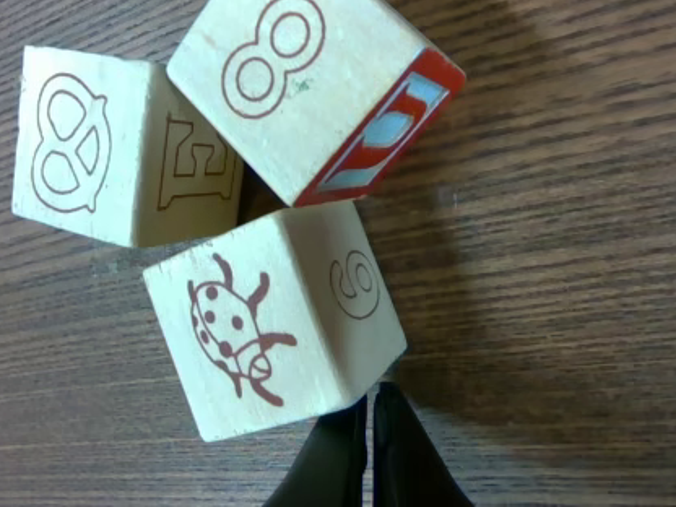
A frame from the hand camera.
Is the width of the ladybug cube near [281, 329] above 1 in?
yep
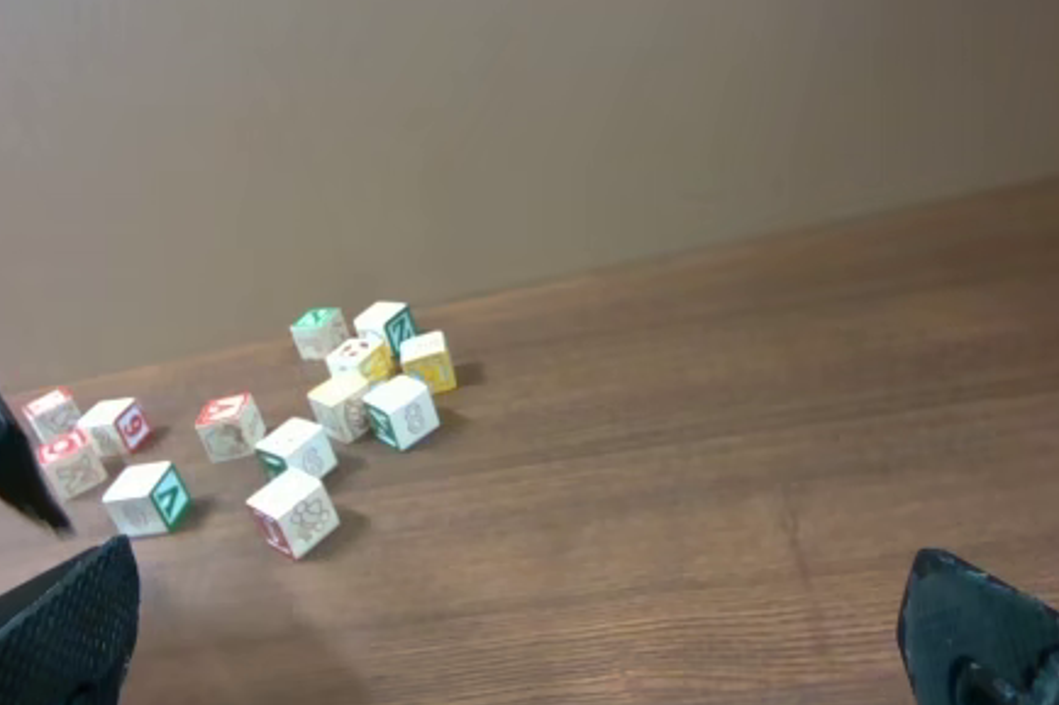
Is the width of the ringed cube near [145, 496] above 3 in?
nope
